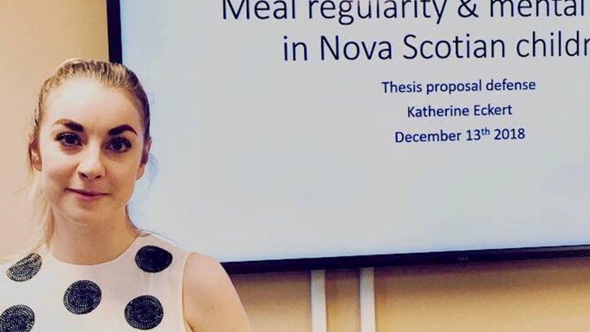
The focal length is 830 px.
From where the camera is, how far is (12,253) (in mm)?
1718

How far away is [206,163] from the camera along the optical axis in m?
1.69

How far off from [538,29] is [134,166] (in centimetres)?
100

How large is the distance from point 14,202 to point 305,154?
1.97 feet

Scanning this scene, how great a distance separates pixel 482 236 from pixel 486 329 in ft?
0.72

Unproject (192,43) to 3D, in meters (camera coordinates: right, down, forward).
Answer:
(-0.20, -0.25, 1.68)

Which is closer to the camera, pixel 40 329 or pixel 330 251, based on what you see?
pixel 40 329

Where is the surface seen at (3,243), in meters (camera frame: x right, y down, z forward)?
(-0.60, 0.16, 1.73)

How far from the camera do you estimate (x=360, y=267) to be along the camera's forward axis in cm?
173

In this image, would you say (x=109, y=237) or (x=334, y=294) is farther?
(x=334, y=294)

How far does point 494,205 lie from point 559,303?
287mm

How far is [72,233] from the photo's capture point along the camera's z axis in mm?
1127

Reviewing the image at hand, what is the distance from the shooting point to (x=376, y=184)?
172 cm

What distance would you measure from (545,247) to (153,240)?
3.07 ft

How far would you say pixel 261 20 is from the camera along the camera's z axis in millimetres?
1690

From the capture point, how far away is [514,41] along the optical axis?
5.67 ft

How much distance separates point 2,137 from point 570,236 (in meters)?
1.21

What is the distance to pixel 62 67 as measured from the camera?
1.13 m

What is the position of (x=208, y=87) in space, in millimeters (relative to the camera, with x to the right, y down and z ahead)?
(-174, -159, 1686)

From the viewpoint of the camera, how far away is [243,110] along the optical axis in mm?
1691

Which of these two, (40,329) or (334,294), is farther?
(334,294)
